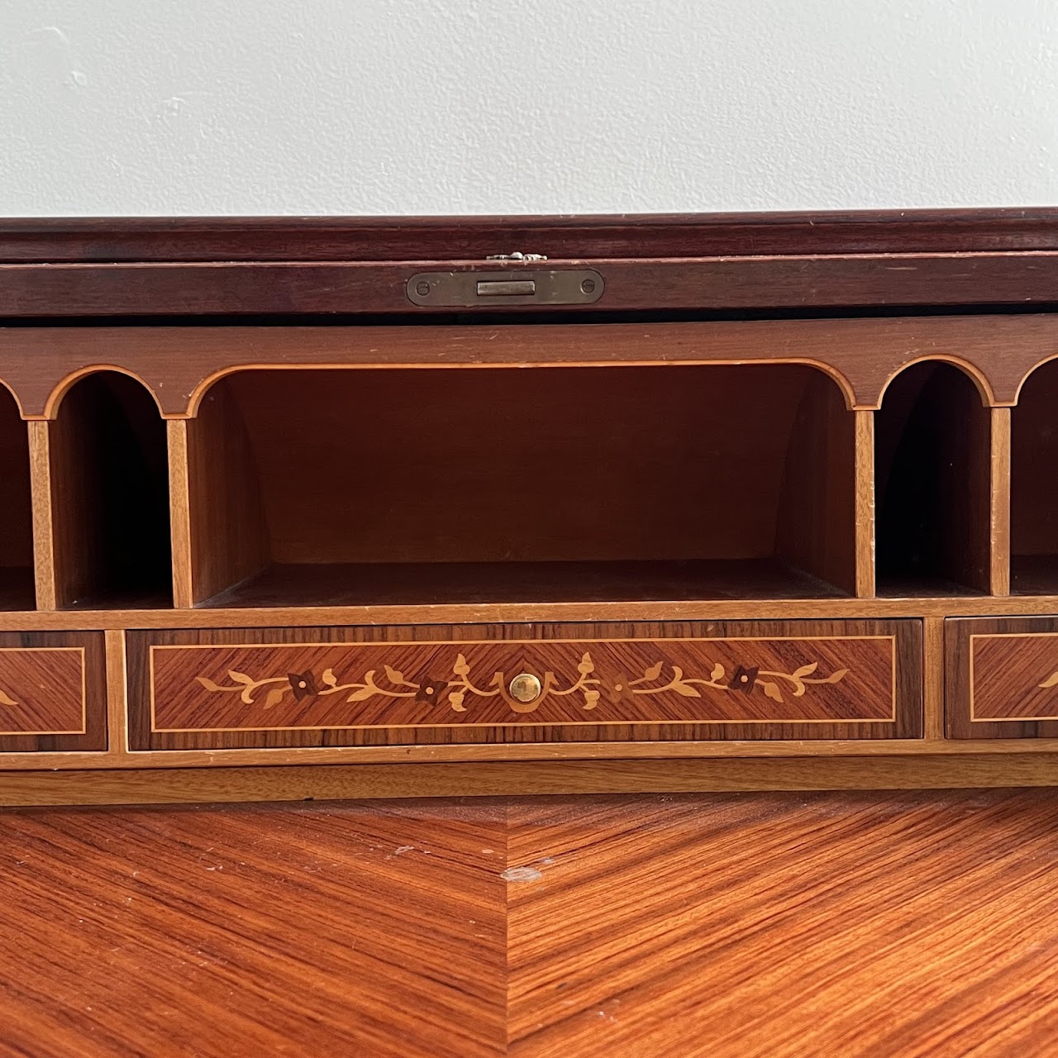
Which one is closer to the lens, the interior shelf at pixel (521, 486) or the brass hardware at pixel (505, 288), in this image? Tell me briefly. Looks like the brass hardware.
Estimate the real-world distance between the brass hardware at pixel (505, 288) and the interior shelf at pixel (521, 486). No need to be exact. Tell me briefly. Roughly 7 in in a straight line.
wondering how long the interior shelf at pixel (521, 486) is
No need to be exact. Answer in a sentence. It measures roughly 12 in.
